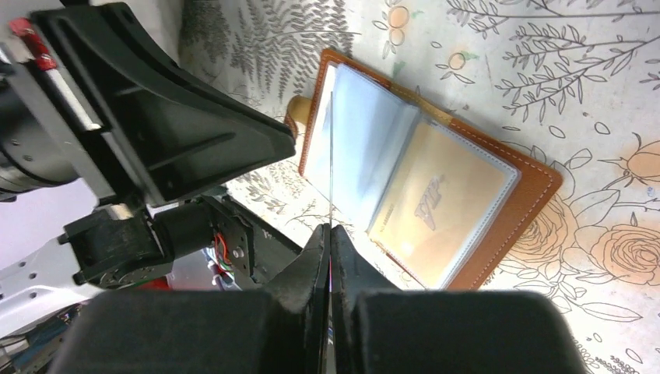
[request] How far back from the lens is the gold-orange card near (436, 204)?
[reply] 188mm
[request] Is the distance from the camera to the spot at pixel (644, 75) greater than the distance to the spot at pixel (98, 230)?
[reply] No
[request] what is distance between the gold-orange card near (436, 204) and the spot at pixel (644, 75)
[reply] 100mm
[request] Is the spot at pixel (195, 138) further away from the camera than the pale blue sleeve near (366, 148)?
[reply] No
[request] Roughly how far is the spot at pixel (195, 138) from the spot at pixel (282, 115) in the actual scene?
[reply] 109mm
[request] How far are the pale blue sleeve near (366, 148) and the spot at pixel (456, 185) from each other?
[reply] 62mm
[request] Tell me if the spot at pixel (500, 29) is nearer to the camera than 300mm.
[reply] Yes
[request] Which is closest to the camera between the spot at pixel (531, 43) and the spot at pixel (456, 185)?
[reply] The spot at pixel (531, 43)
